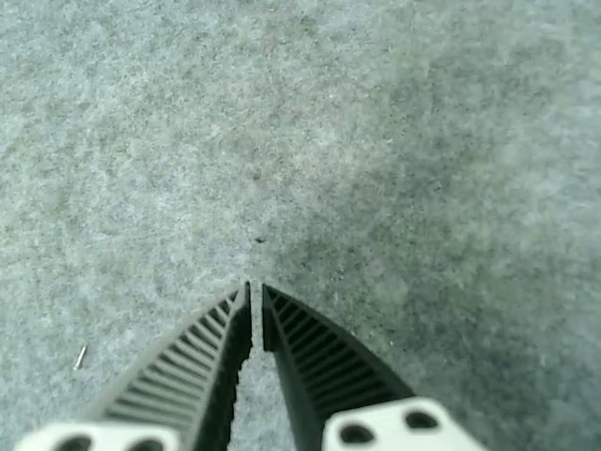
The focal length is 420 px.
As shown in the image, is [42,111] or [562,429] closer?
[562,429]

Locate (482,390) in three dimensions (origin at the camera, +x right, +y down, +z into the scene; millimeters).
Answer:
(55, 49, 128)

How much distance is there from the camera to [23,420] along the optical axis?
0.521 feet

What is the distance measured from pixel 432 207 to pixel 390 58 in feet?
0.179

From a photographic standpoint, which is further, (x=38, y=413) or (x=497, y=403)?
(x=38, y=413)

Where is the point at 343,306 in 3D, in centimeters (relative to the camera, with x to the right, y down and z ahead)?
(1.5, 2.7, 14.1)

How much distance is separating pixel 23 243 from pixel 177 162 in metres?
0.074

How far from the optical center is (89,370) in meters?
0.158

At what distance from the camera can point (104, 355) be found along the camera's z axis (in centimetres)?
15.6

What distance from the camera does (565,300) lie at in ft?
0.413

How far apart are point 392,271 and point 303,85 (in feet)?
0.243

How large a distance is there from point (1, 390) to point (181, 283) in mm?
85

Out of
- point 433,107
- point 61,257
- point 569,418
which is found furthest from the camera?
point 61,257

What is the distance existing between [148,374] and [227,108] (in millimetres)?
105

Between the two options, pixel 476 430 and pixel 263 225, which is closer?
pixel 476 430

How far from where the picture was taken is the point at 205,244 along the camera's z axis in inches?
6.10

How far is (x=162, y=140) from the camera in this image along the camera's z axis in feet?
0.542

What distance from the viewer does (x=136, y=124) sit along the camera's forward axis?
0.169 meters

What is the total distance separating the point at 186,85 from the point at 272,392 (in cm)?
11.9

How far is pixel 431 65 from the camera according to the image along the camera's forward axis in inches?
5.70

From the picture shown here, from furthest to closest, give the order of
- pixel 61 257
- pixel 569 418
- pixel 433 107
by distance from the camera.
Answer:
pixel 61 257
pixel 433 107
pixel 569 418

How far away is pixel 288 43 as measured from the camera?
159 millimetres

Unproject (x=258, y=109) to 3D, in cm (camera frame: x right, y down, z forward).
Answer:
(-1.5, -4.4, 15.8)
